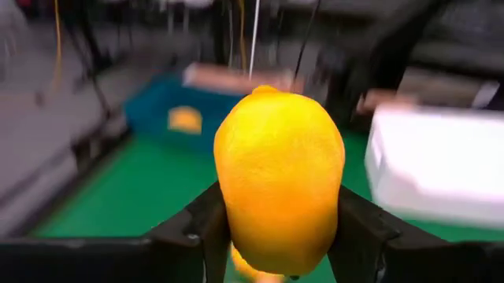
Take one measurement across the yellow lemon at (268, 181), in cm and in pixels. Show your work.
Physical size ≈ 3.9 cm
Edge pixels: (220, 189), (343, 170)
Apparent size = √((343 − 220)² + (189 − 170)²) = 124 px
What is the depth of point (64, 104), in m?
2.02
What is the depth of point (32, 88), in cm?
221.2
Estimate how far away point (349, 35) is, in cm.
40.6
